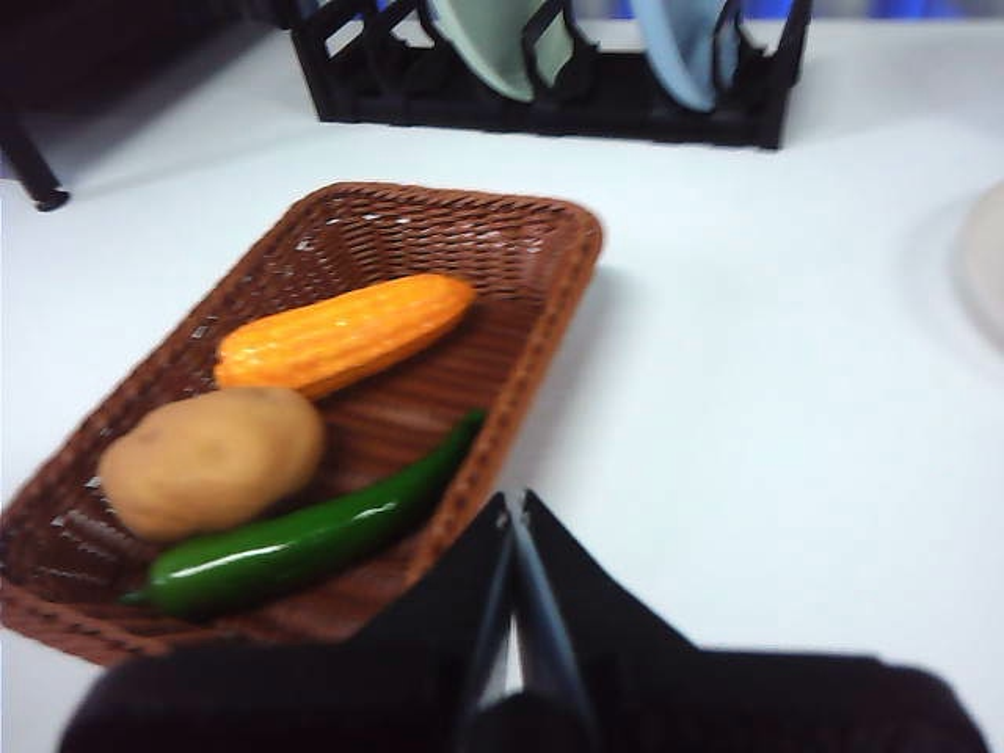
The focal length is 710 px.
Q1. Can the hand, opened 30 mm, get around the orange-yellow corn?
A1. No.

Q2. Which has the larger distance to the camera, the basket or the tan potato?
A2. Of the basket and the tan potato, the more distant from the viewpoint is the basket.

Q3. Is it the green cucumber or the orange-yellow corn that's closer to the camera?
A3. Between the orange-yellow corn and the green cucumber, the nearer to the camera turns out to be the green cucumber.

Q4. Before I go further, how long is the orange-yellow corn in mm?
A4. The actual length of the orange-yellow corn is close to 139 mm.

